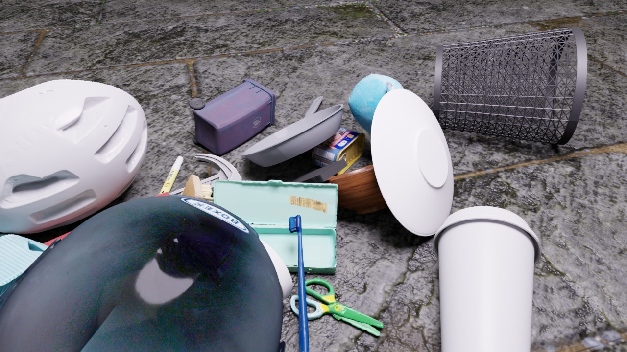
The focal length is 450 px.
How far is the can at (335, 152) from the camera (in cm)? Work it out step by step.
Edges: (319, 166), (364, 133)
Physical span ≈ 10.3 cm
Apparent span = √((364 − 319)² + (166 − 133)²) = 56 px
Distance from the camera = focal length × physical span / apparent span = 450 × 10.3 / 56 = 82.8 cm
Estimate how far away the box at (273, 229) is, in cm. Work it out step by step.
Edges: (212, 201), (337, 201)
Physical span ≈ 18.2 cm
Apparent span = 337 − 212 = 125 px
Distance from the camera = focal length × physical span / apparent span = 450 × 18.2 / 125 = 65.5 cm
